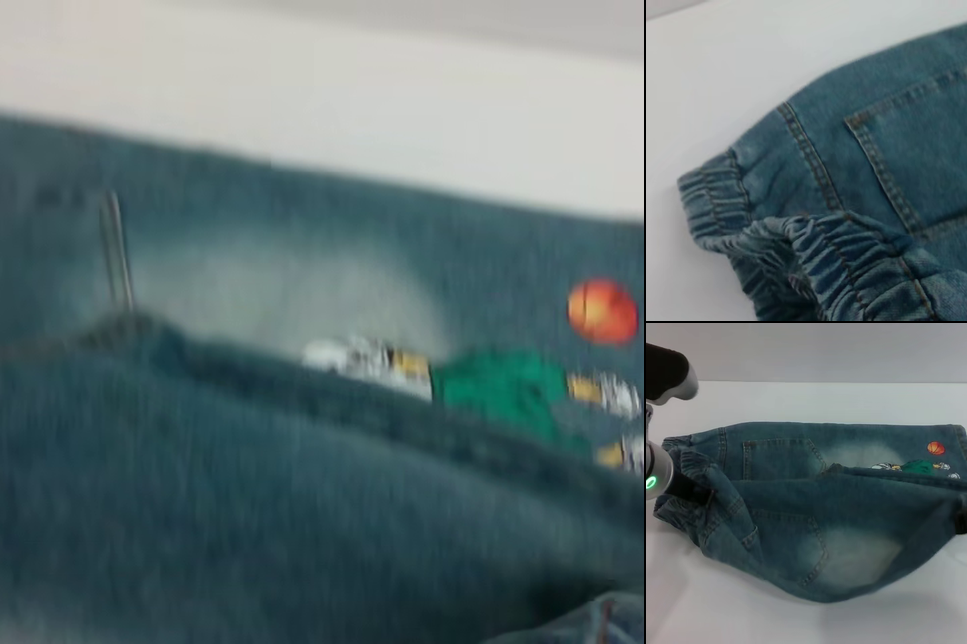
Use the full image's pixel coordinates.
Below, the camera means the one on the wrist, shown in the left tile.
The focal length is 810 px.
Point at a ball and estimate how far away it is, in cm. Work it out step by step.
Pixel: (602, 310)
Opposite edges: (568, 312), (637, 312)
Apparent size = 637 − 568 = 69 px
Real size ≈ 2.7 cm
Depth = focal length × real size ÷ apparent size = 810 × 2.7 ÷ 69 = 31.7 cm
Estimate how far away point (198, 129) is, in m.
0.39
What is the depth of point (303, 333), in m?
0.32
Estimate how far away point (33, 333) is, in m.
0.31
